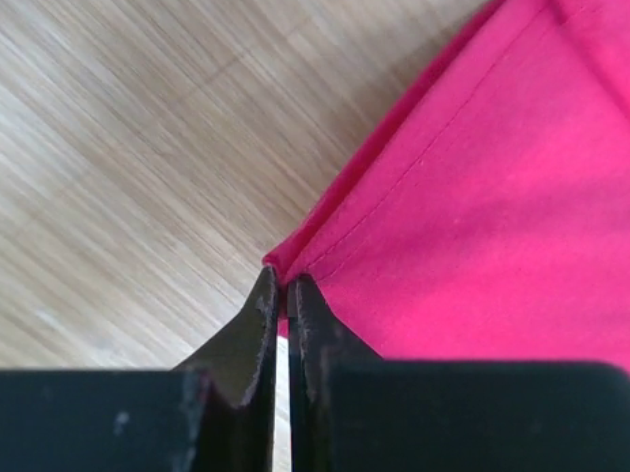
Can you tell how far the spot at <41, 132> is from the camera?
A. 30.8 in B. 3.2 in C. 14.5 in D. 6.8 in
D
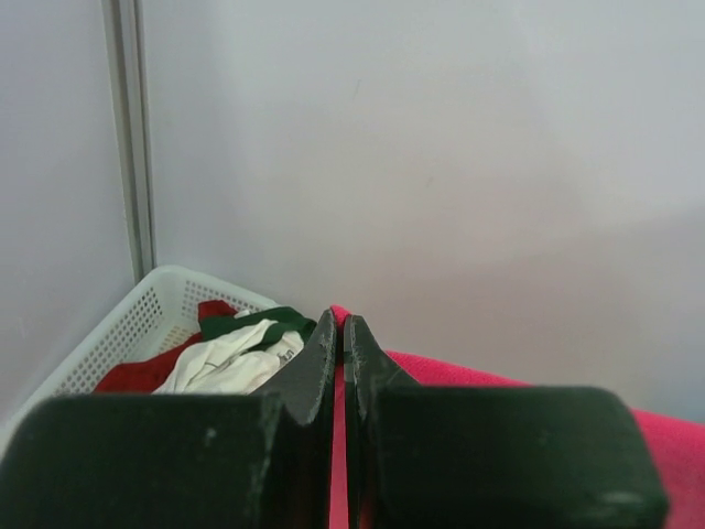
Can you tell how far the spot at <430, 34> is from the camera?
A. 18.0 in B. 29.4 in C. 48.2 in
A
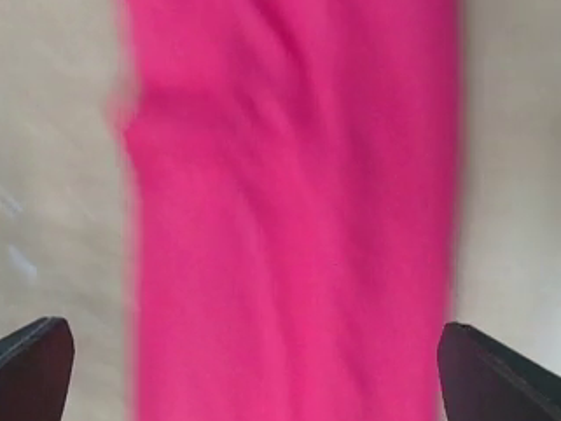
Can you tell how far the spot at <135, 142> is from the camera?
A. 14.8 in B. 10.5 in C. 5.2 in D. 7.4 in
A
